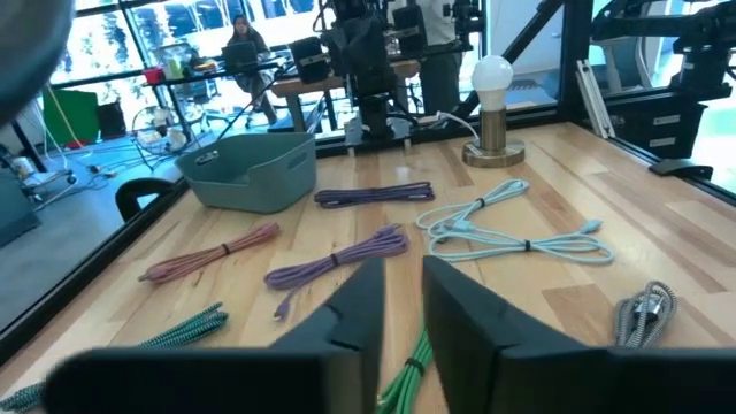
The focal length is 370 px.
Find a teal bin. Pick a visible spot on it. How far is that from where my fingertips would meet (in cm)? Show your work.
Where the fingertips would meet: pixel (405, 275), depth ~ 11.0 cm
Teal bin: pixel (251, 173), depth ~ 49.8 cm
Ahead = object depth - fingertip depth = 49.8 - 11.0 = 38.8 cm
Right of the fingertips ~ -16.9 cm
Down from the fingertips ~ -6.9 cm
Total distance = sqrt(ahead**2 + right**2 + down**2) = sqrt(38.8**2 + (-16.9)**2 + (-6.9)**2) = 42.9 cm
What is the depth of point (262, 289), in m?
0.382
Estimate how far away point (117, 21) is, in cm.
390.0
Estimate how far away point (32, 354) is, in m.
0.346
